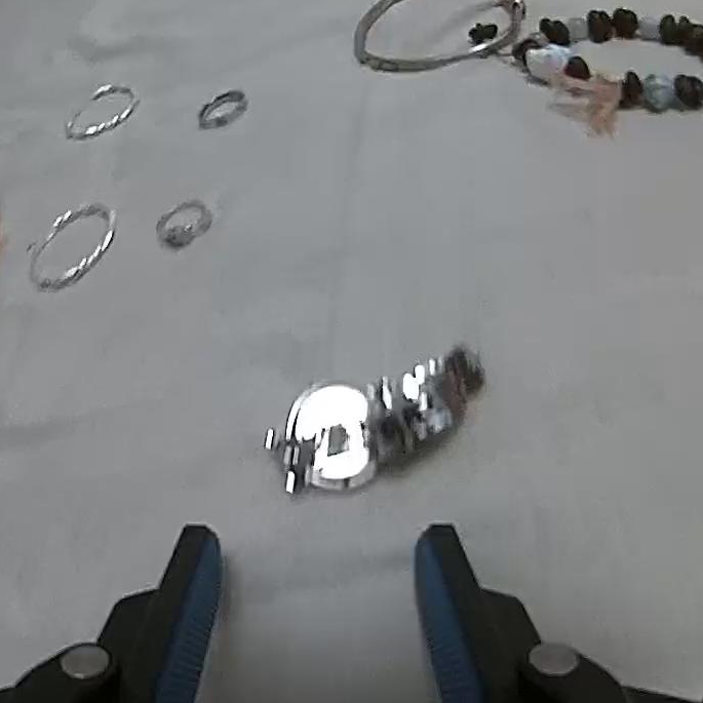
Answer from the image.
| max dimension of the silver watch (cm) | 4.6 |
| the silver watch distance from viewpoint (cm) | 13.8 |
